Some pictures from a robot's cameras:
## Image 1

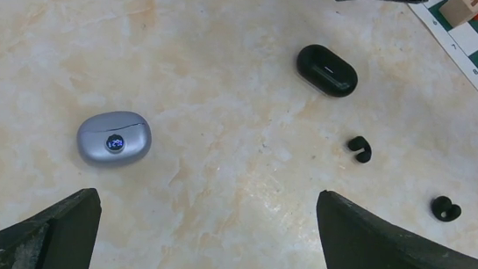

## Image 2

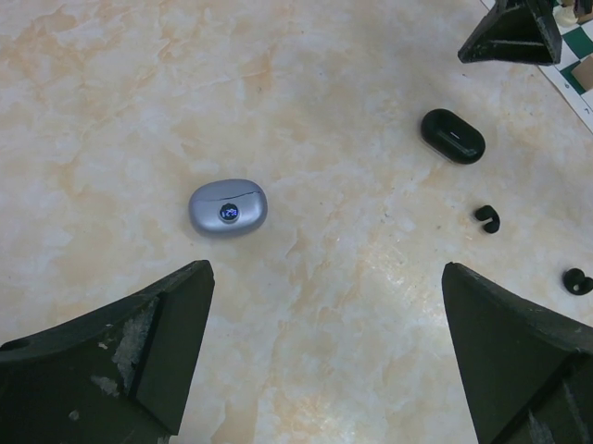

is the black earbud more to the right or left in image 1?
right
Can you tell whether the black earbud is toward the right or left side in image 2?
right
